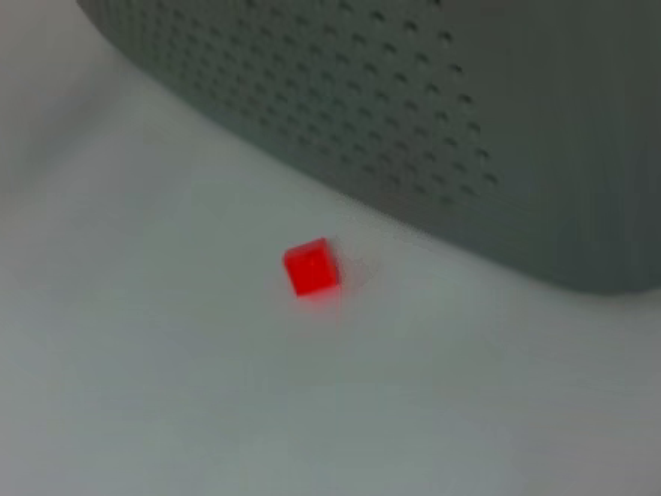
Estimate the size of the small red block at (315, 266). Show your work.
Real size ≈ 1.7 cm
Endpoints: (290, 275), (335, 260)
Size in pixels = √((335 - 290)² + (275 - 260)²) = 47 px
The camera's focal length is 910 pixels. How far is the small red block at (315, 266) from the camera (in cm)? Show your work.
Depth = focal length × real size / size in pixels = 910 × 1.7 / 47 = 32.9 cm
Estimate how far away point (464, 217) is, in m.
0.279
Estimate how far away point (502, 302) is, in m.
0.295
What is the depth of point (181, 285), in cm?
35.9
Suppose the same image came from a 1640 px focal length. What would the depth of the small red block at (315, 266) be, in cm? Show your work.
Depth = focal length × real size / size in pixels = 1640 × 1.7 / 47 = 59.3 cm
